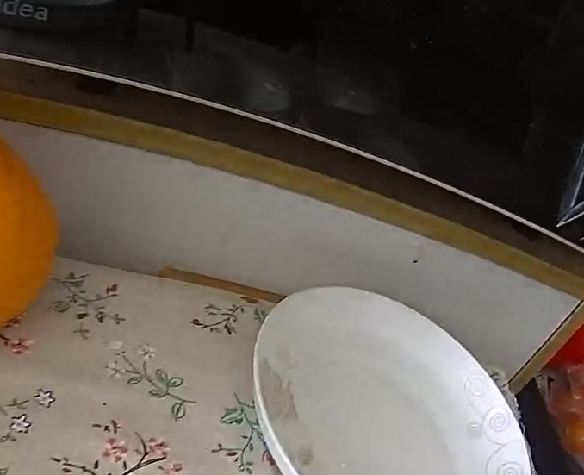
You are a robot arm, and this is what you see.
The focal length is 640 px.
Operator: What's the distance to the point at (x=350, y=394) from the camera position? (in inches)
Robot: 13.9 in or so.
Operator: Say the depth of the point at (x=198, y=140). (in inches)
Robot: Somewhere near 13.5 in.
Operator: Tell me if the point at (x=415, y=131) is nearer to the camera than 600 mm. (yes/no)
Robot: yes
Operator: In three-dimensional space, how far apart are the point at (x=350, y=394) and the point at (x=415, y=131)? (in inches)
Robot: I get 5.9 in.
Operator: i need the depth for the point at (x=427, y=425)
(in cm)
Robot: I'd estimate 36.4 cm.
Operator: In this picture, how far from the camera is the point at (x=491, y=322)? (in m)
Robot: Depth: 0.451 m.
